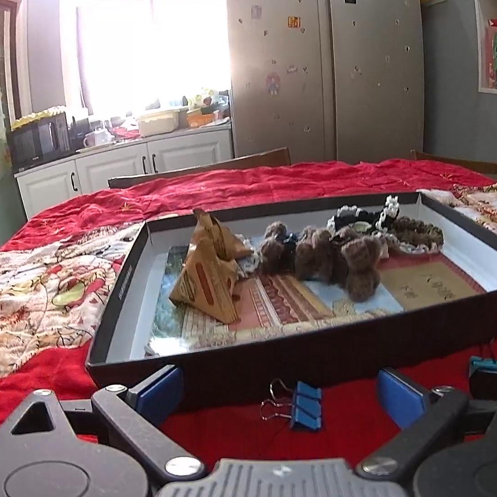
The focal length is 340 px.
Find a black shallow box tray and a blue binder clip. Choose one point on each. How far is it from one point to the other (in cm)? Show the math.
Black shallow box tray: pixel (233, 375), depth ≈ 16.6 cm
Blue binder clip: pixel (306, 412), depth ≈ 16.5 cm
Difference in the image plane ≈ 4.2 cm
Depth difference = 16.6 - 16.5 = 0.1 cm
Straight-line distance = √(difference in the image plane² + depth difference²) = √(4.2² + 0.1²) = 4.2 cm
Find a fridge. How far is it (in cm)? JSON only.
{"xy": [329, 76], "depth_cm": 125.4}
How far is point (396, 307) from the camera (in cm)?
23.6
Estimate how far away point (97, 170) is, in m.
1.594
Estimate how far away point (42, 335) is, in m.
0.234
